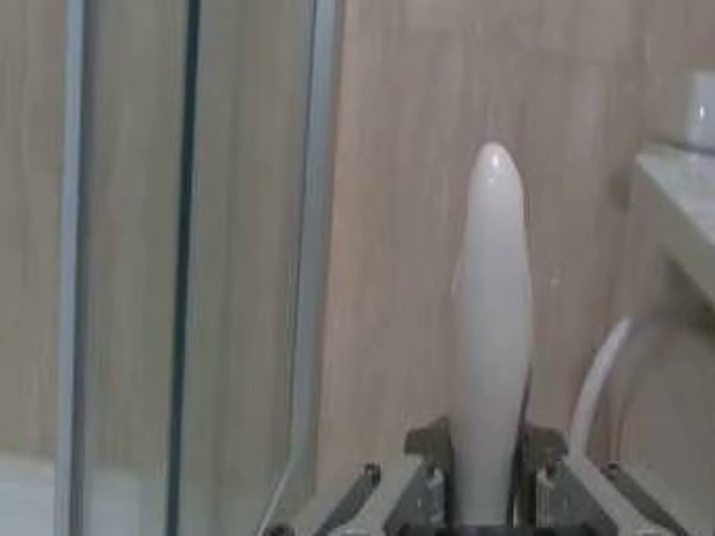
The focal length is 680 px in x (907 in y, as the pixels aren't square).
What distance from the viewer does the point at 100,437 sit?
0.43m

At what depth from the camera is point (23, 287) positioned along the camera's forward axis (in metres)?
0.92

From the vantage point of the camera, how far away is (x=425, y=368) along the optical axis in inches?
32.73

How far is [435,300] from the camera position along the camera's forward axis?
0.82 metres

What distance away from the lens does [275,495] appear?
790 millimetres

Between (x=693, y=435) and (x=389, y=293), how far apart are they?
37.6 cm

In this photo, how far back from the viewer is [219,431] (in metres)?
0.59

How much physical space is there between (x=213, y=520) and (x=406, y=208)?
0.36 meters

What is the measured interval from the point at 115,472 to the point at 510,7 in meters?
0.58

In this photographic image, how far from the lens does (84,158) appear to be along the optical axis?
16.03 inches

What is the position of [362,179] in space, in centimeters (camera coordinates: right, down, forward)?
(0.8, -8.0, 81.7)

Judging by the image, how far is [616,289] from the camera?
0.83 meters

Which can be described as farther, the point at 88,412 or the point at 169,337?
the point at 169,337

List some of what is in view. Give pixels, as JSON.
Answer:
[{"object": "toilet brush", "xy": [489, 291]}]

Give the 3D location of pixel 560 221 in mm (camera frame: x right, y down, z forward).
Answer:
(254, -44, 819)

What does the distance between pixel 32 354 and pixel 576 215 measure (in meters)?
0.70

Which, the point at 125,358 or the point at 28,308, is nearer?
the point at 125,358

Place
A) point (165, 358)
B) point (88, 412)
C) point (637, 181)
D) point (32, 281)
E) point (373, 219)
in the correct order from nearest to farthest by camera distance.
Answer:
point (88, 412)
point (165, 358)
point (637, 181)
point (373, 219)
point (32, 281)
